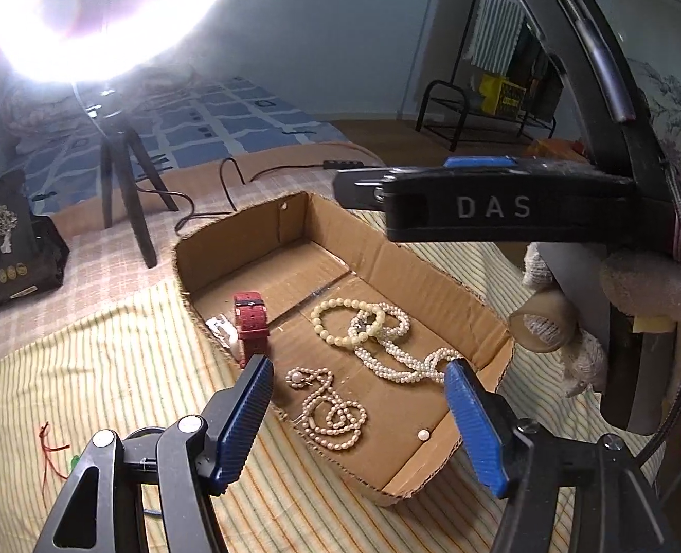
Quick one: depth of the spot at pixel (x=364, y=438)? Don't use digits.
=> twenty-one centimetres
Work out whether the spot at pixel (x=395, y=513) or the spot at pixel (x=278, y=25) is the more distant one.
=> the spot at pixel (x=278, y=25)
From the camera, how far is the spot at pixel (x=184, y=297)? Don't use digits.
=> twenty-one centimetres
Between the spot at pixel (x=216, y=376) and the spot at pixel (x=277, y=479), which is further from where the shot was taken?
=> the spot at pixel (x=216, y=376)
What's the z-distance of the spot at pixel (x=102, y=220) from the camera? Don't use digits.
=> thirty-six centimetres
